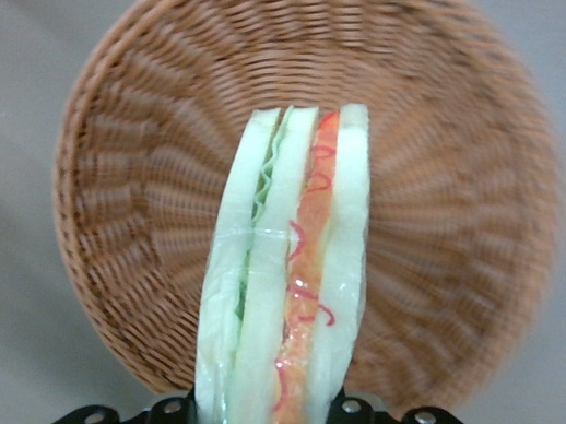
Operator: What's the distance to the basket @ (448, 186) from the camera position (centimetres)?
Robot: approximately 26.1 cm
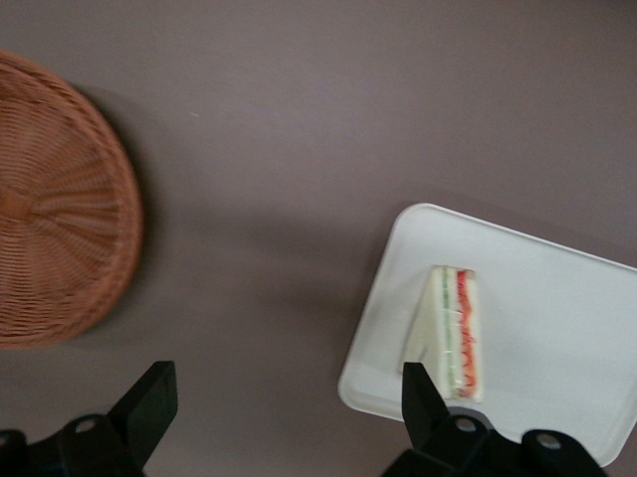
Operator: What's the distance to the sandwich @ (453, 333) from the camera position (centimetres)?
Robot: approximately 38.3 cm
